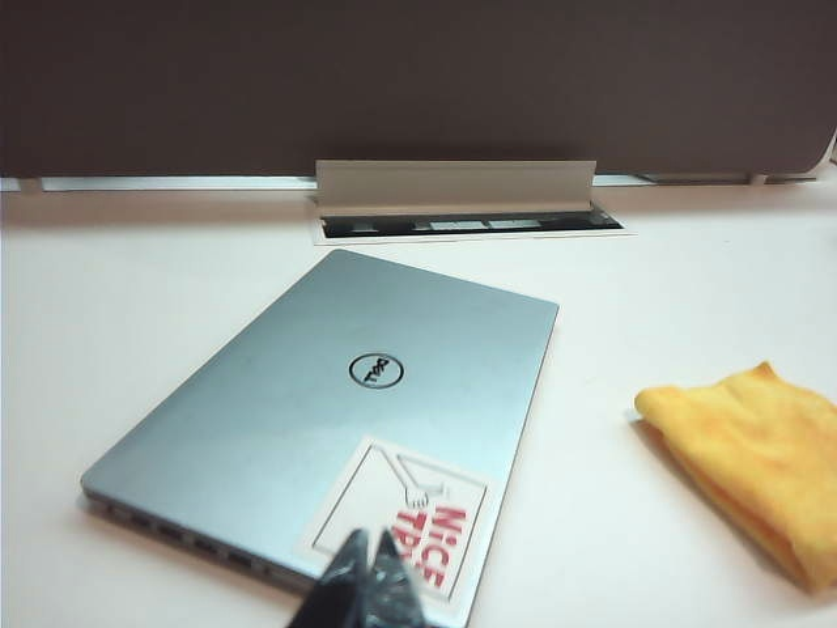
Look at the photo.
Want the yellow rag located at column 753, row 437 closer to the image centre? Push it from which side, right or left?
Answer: right
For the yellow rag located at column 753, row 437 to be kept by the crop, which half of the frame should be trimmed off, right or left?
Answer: left
